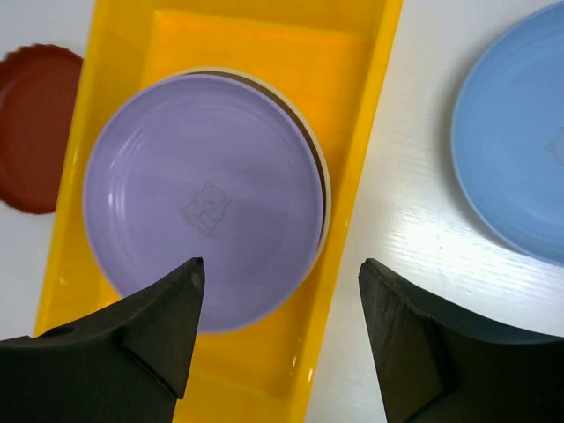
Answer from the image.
Prompt: Can you tell me whether the yellow plastic bin near (346, 167) is more than 100 millimetres from the gripper's fingertips in a straight line? Answer yes or no.
Response: Yes.

Prompt: With the lilac plate near (205, 198) as the reference, is the light blue plate near (520, 149) to its left or right in the image?
Response: Right.

